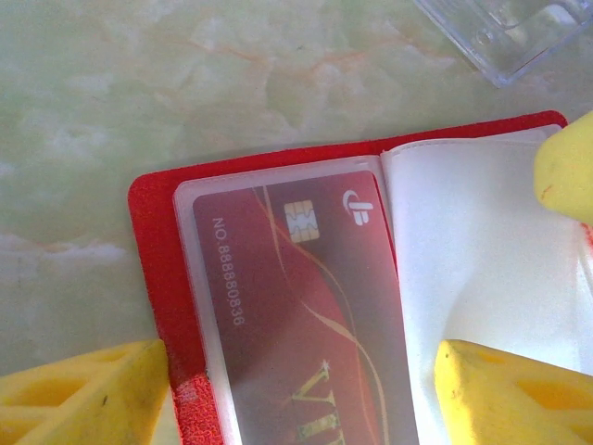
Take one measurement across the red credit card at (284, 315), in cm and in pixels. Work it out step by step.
Physical size ≈ 5.5 cm
Opposite edges: (202, 329), (399, 297)
Apparent size = sqrt((399 - 202)^2 + (329 - 297)^2) = 200 px
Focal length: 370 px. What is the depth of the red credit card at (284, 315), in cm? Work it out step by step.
Depth = focal length * physical size / apparent size = 370 * 5.5 / 200 = 10.2 cm
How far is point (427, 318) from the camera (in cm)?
10.7
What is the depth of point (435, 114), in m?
0.13
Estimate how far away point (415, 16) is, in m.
0.14
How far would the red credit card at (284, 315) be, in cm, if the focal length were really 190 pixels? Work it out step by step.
Depth = focal length * physical size / apparent size = 190 * 5.5 / 200 = 5.2 cm
